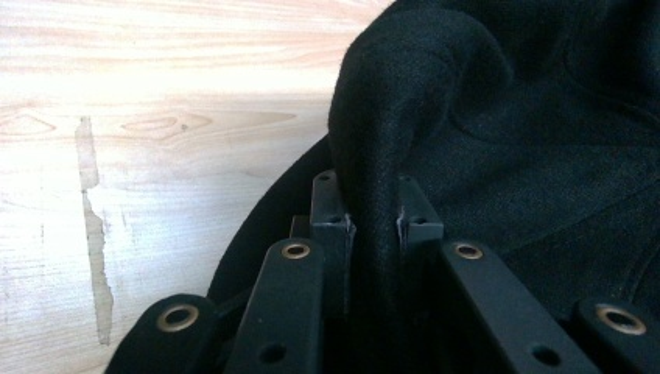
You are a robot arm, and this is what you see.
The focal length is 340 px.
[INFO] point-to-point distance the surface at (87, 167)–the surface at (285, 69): 18 cm.
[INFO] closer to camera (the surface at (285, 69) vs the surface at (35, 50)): The surface at (35, 50).
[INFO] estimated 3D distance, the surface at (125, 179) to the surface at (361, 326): 20 cm.
